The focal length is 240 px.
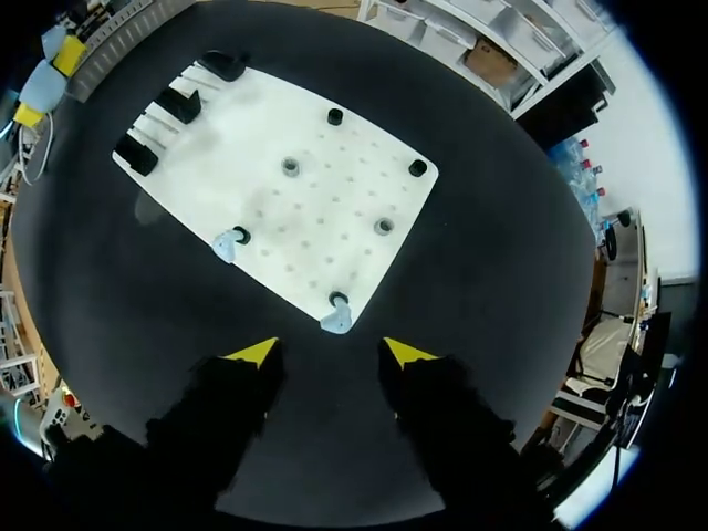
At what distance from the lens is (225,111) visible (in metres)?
0.161

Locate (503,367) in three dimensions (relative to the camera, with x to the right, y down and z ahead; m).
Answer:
(0.176, 0.118, 0.185)

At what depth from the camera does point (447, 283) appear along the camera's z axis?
7.12 inches

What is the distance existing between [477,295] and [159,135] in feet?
1.099

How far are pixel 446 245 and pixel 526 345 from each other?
0.549 ft

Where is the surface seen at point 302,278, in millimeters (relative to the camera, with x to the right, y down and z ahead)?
(-26, 14, 160)

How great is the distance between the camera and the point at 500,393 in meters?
0.183

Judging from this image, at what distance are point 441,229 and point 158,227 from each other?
0.240 m

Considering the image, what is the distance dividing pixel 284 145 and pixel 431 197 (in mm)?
129

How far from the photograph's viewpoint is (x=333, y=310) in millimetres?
162

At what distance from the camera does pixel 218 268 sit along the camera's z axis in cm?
15.8

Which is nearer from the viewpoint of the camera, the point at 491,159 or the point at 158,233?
the point at 158,233

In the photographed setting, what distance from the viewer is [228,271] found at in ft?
0.522

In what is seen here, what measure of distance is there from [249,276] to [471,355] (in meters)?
0.205

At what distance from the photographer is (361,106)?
184mm

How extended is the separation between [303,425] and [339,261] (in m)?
0.140

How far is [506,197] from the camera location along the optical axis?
0.199m

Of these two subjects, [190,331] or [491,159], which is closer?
[190,331]

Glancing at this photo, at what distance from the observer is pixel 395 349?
4.03 inches

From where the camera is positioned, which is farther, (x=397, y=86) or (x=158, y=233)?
(x=397, y=86)

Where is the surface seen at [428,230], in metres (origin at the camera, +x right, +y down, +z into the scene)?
(0.073, -0.023, 0.182)
